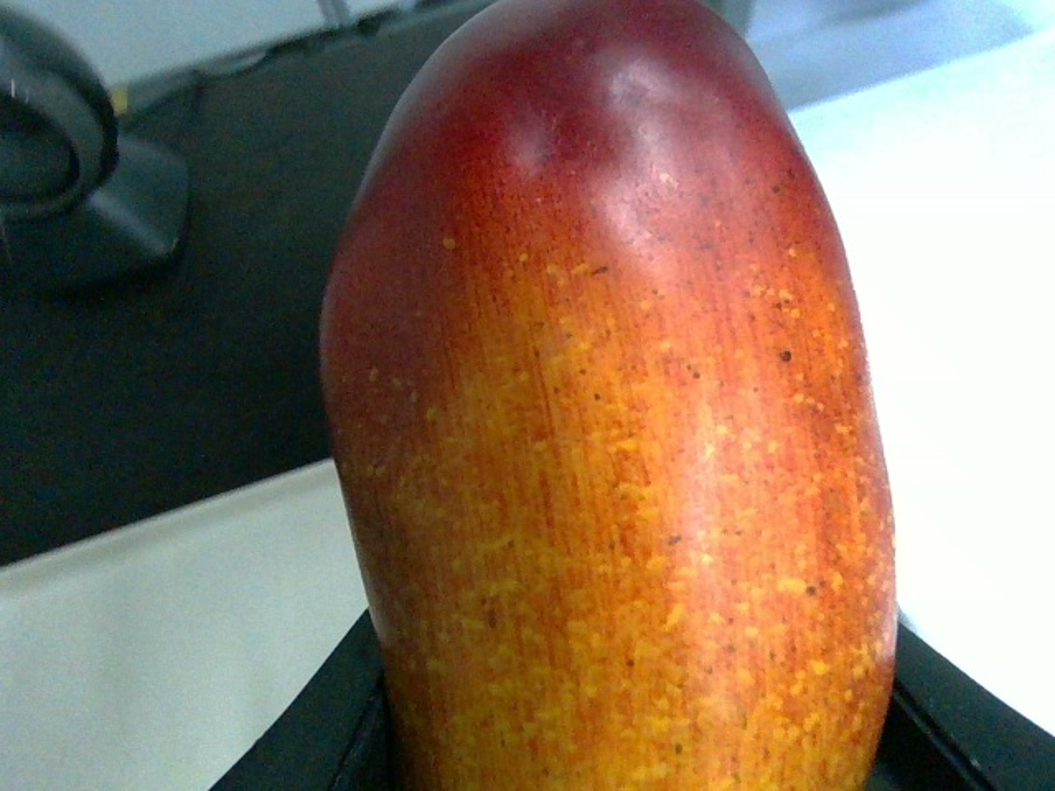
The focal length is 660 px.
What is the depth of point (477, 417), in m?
0.061
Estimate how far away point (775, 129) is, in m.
0.067
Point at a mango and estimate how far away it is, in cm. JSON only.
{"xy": [610, 427], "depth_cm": 5.8}
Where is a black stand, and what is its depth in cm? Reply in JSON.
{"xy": [83, 183], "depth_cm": 33.2}
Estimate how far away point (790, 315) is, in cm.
6.3
